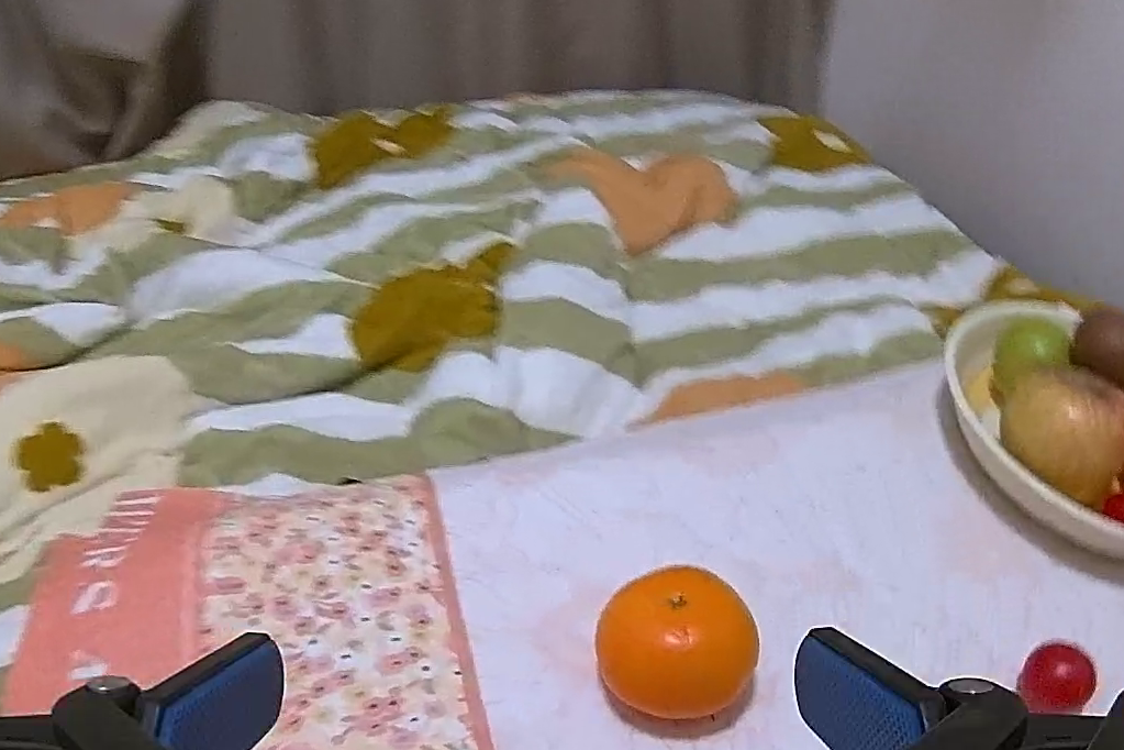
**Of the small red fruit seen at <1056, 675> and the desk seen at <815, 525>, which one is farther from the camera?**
The farther one is the desk.

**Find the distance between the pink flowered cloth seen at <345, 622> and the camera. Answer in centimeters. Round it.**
It's roughly 32 centimeters from the lens.

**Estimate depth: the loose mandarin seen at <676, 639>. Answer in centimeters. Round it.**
Roughly 27 centimeters from the viewpoint.

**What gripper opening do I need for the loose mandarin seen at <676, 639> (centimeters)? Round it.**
roughly 6 centimeters

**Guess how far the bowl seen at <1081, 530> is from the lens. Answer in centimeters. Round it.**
Looks like 32 centimeters.

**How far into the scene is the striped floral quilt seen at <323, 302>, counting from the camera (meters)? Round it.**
Roughly 0.79 meters from the viewpoint.

